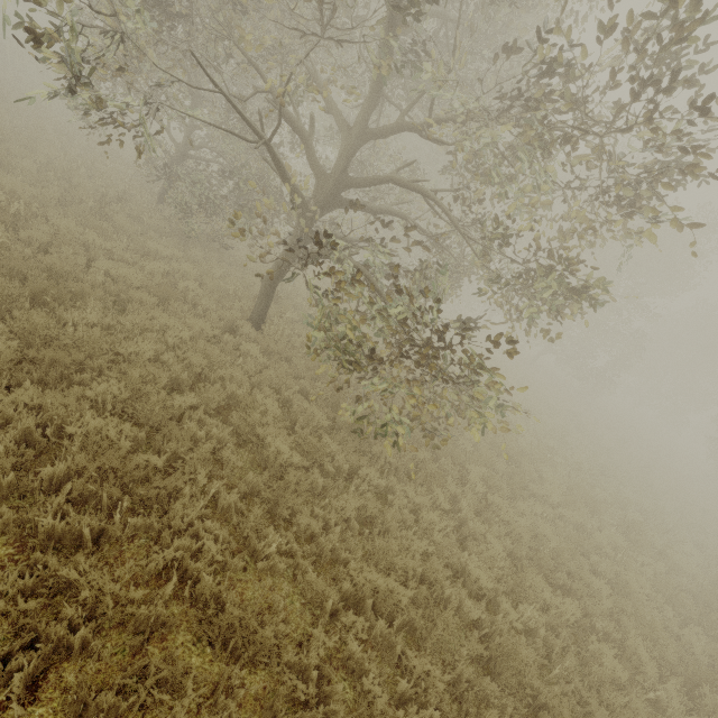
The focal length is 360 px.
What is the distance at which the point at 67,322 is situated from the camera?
20.1 ft

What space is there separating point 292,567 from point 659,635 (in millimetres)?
6848

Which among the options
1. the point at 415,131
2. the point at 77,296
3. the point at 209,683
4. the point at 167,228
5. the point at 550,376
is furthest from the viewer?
the point at 550,376

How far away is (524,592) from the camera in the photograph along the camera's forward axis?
19.5 ft

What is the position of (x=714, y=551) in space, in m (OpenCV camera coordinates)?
(12.40, 6.72, 12.54)

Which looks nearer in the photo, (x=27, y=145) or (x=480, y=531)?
(x=480, y=531)

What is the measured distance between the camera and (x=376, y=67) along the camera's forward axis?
18.1 ft

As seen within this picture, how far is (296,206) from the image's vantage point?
7059 millimetres

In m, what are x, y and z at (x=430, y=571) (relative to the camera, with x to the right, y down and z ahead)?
(1.05, 3.15, 5.31)

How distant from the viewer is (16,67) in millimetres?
25609

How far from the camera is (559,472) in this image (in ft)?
37.7

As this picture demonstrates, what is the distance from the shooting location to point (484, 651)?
461cm

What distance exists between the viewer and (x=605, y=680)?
523cm

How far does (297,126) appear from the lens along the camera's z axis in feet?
24.1

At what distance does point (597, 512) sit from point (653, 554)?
2016mm

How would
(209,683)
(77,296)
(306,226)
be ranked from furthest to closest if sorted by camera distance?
(306,226) > (77,296) > (209,683)

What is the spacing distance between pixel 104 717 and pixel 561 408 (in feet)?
69.3

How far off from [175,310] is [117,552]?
18.4ft

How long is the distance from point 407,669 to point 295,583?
160cm

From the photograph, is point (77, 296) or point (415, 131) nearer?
point (77, 296)

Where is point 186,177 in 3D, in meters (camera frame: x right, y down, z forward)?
(-6.06, -6.37, 12.62)

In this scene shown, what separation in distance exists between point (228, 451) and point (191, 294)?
5438 millimetres

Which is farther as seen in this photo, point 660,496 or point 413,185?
point 660,496
